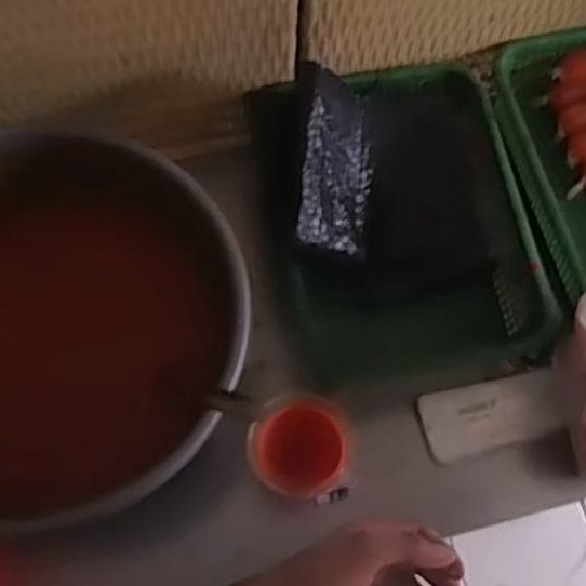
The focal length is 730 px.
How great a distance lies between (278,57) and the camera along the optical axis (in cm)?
80.0

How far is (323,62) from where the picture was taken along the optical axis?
811 millimetres

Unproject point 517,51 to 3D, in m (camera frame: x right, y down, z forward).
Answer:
(0.265, -0.283, 0.885)

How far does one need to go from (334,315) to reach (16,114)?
1.315ft

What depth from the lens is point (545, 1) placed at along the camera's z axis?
0.834 meters

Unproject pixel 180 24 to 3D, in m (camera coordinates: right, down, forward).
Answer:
(-0.110, -0.258, 0.732)

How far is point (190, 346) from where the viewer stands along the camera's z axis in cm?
80.3

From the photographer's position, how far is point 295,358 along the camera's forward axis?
31.82 inches

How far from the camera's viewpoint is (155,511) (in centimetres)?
82.1

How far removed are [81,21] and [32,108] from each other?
13.1 centimetres

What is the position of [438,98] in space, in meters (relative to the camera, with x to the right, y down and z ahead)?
(0.163, -0.215, 0.836)

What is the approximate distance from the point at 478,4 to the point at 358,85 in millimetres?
150

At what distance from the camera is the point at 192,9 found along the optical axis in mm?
717

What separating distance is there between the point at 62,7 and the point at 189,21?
4.70 inches

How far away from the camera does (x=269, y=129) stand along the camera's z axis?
746mm

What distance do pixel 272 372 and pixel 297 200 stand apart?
19.9 cm

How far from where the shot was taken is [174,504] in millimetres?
825
